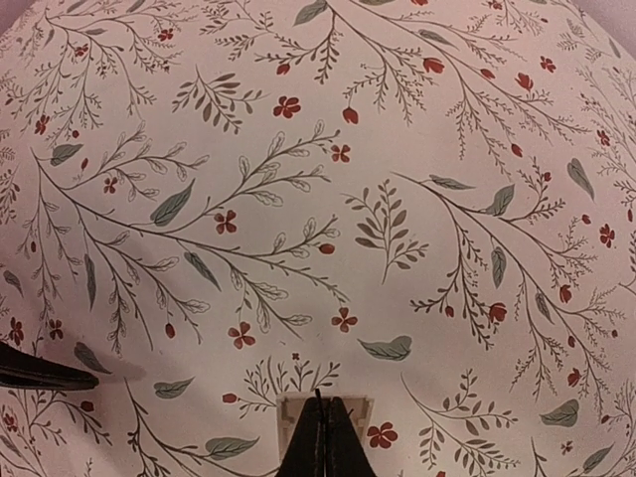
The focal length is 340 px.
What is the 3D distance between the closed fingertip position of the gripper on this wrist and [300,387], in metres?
0.077

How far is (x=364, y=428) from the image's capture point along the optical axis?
0.523ft

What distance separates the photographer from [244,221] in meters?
0.183

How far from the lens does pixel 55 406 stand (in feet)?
0.523

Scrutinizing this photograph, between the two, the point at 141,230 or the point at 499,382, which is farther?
the point at 141,230

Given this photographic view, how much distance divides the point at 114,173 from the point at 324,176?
13.6cm

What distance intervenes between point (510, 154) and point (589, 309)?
0.115m

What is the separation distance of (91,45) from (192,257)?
8.79 inches

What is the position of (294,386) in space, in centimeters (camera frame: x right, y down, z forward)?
(-1.3, 7.8, 16.5)

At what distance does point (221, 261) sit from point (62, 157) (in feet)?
0.506

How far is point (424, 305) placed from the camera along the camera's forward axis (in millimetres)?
172

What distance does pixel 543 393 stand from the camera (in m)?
0.159

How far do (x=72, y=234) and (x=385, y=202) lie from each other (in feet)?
0.657

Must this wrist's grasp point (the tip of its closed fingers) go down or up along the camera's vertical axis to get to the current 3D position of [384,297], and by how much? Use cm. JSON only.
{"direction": "up", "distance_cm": 2.0}

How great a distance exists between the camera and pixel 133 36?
0.216 metres

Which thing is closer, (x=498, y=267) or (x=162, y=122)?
(x=498, y=267)

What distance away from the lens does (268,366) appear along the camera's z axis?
16.7 cm

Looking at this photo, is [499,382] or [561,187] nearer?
[499,382]

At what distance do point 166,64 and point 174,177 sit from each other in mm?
95

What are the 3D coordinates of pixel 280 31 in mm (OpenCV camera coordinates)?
(-28, -146, 211)

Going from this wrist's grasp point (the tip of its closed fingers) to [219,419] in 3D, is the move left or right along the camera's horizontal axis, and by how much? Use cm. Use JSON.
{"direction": "left", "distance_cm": 5.6}

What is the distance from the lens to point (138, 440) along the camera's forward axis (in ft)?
0.516

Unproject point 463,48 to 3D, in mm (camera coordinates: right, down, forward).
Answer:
(106, -138, 207)

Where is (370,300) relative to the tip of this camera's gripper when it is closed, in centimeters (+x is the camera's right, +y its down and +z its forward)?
(2.5, -1.9, 8.0)

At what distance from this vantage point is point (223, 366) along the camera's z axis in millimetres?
167
